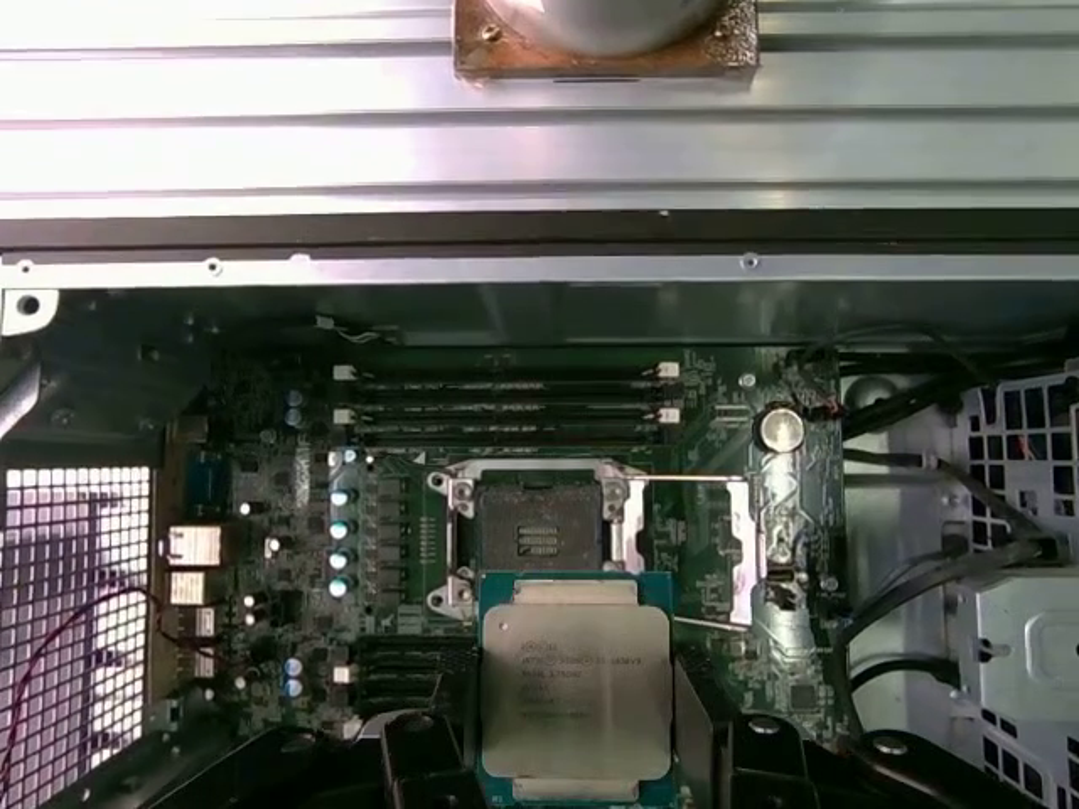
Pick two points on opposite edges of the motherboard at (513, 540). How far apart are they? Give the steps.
Real size ≈ 29.9 cm
Endpoints: (171, 537), (842, 544)
Size in the image = √((842 − 171)² + (544 − 537)²) = 671 px
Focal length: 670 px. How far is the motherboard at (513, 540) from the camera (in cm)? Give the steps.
Distance = focal length × real size ÷ size in the image = 670 × 29.9 ÷ 671 = 29.9 cm
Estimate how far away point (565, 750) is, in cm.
15.0
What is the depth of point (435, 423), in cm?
31.6
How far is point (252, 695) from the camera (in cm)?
30.9
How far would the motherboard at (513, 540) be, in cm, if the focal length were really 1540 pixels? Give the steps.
Distance = focal length × real size ÷ size in the image = 1540 × 29.9 ÷ 671 = 68.6 cm
